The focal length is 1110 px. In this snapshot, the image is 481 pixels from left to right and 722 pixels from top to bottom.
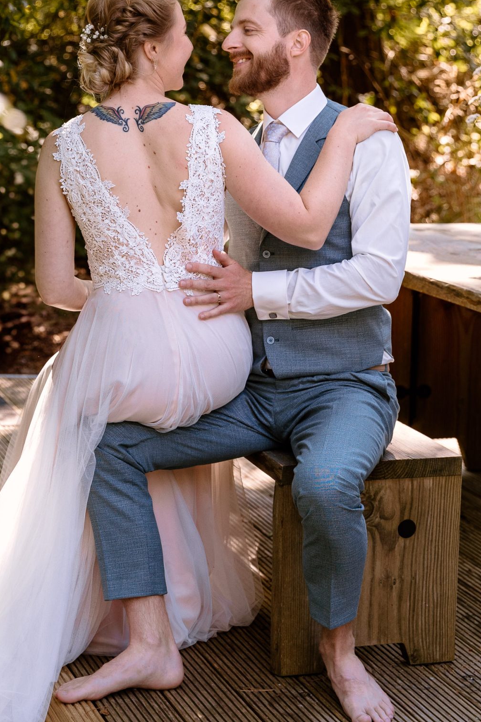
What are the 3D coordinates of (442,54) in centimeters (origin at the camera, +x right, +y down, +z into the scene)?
(121, -183, 657)

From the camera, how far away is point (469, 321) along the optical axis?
4135 mm

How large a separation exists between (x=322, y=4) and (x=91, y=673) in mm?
1791

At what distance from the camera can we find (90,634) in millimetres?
2811

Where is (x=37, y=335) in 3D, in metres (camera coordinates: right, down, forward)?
(-1.30, -0.17, 7.04)

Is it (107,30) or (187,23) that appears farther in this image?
(187,23)

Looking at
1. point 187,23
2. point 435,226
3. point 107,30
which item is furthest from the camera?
point 187,23

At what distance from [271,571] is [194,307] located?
40.5 inches

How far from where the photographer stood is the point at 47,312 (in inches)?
288

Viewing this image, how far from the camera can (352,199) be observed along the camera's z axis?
9.03ft

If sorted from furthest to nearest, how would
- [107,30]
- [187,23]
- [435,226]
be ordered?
[187,23]
[435,226]
[107,30]

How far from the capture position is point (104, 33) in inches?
101

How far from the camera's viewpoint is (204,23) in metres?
6.24

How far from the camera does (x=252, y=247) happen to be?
9.61ft

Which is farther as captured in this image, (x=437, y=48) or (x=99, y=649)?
(x=437, y=48)

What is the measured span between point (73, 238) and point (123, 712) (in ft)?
3.65

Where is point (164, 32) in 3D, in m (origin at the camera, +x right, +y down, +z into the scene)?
(-0.18, -0.78, 2.58)

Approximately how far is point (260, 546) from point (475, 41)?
3.99 m

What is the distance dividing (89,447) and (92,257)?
0.47 meters

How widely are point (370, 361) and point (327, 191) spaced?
46 cm

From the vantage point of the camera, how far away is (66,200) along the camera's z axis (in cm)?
266

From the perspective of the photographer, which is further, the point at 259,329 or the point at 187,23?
the point at 187,23

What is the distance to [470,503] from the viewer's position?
395 centimetres
